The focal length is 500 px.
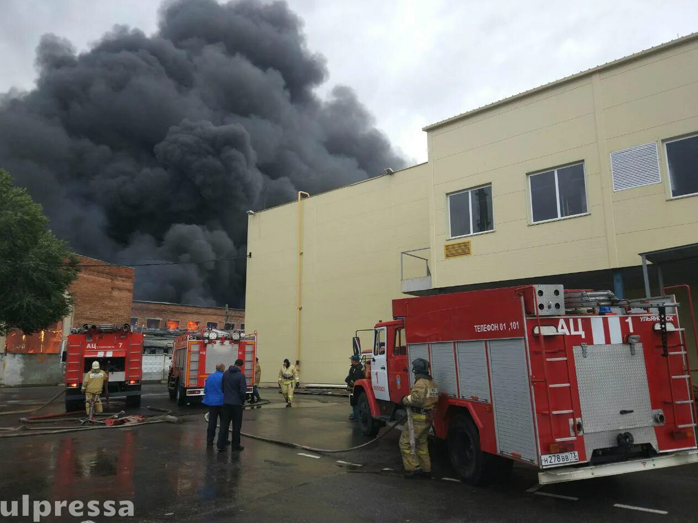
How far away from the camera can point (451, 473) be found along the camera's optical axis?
7.03 m

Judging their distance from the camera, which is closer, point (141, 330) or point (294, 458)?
point (294, 458)

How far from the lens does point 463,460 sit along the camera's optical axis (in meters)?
6.63

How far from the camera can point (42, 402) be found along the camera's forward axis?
19.1 meters

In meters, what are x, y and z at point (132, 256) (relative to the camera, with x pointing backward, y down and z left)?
(-54.17, -0.57, 23.39)

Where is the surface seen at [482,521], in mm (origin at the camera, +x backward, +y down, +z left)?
(-4978, 2585, -1325)

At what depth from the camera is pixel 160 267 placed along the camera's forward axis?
5539 cm

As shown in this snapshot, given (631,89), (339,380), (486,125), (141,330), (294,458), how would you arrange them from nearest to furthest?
(294,458) → (631,89) → (486,125) → (339,380) → (141,330)

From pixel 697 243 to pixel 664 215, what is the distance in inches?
86.7

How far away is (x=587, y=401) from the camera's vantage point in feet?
18.2

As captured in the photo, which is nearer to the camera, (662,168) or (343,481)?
(343,481)

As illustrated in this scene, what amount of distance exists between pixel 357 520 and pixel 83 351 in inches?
533

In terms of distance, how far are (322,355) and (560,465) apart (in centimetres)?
1796

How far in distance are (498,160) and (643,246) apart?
4399mm

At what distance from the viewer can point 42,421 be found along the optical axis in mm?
12555

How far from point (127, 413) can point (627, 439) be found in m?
13.0

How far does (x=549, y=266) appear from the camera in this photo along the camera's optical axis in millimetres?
12724

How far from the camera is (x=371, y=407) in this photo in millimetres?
10000

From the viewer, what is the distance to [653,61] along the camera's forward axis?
11.8m

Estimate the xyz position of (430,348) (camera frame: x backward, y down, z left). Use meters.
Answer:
(-7.45, 1.29, -1.21)

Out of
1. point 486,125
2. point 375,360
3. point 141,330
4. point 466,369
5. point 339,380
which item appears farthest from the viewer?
point 141,330

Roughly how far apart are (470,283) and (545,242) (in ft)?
7.62

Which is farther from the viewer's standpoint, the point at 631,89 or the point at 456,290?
the point at 456,290
